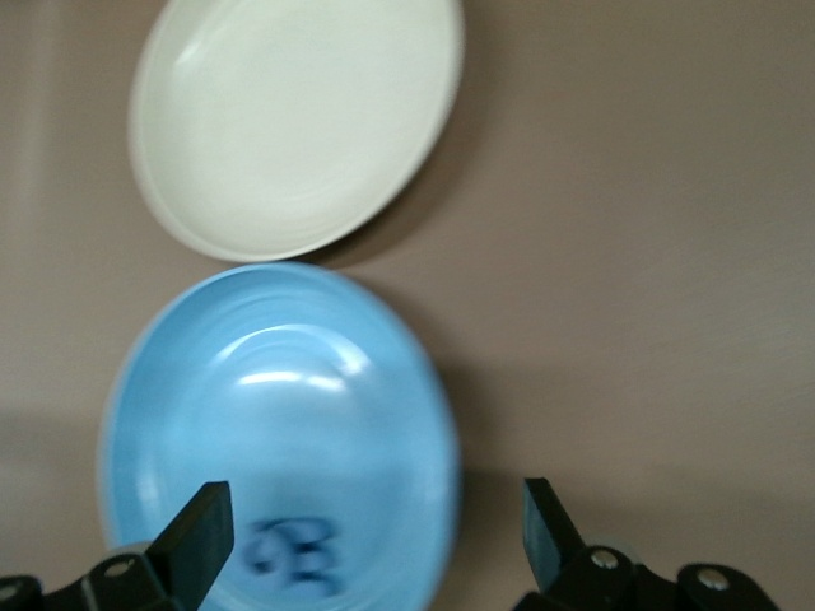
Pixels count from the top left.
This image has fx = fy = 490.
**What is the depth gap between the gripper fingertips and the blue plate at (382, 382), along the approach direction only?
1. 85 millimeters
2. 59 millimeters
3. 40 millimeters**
1

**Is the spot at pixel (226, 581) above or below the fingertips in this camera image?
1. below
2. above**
1

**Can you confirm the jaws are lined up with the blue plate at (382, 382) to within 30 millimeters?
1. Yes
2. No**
1

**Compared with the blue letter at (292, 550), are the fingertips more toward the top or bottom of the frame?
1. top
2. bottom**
1

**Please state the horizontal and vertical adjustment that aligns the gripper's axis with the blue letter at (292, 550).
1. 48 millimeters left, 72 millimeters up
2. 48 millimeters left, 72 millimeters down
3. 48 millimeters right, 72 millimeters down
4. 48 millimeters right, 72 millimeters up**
2

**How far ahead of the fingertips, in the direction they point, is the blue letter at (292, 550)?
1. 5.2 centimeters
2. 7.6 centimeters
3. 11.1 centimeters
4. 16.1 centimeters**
2

